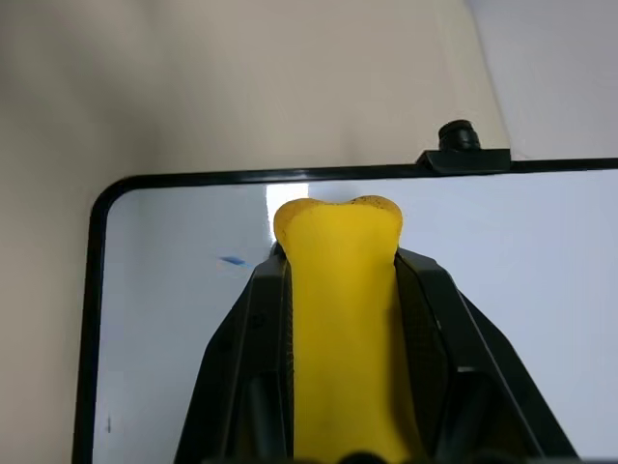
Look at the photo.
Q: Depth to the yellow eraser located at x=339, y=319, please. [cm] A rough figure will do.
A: Approximately 9 cm.
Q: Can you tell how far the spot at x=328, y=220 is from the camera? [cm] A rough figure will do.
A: 10 cm from the camera.
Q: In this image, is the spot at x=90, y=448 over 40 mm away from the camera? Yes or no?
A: yes
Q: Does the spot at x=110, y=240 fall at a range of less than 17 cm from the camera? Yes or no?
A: yes
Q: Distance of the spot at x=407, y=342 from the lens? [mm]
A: About 86 mm.
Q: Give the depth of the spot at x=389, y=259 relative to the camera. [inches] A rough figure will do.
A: The camera is 4 in from the spot at x=389, y=259.
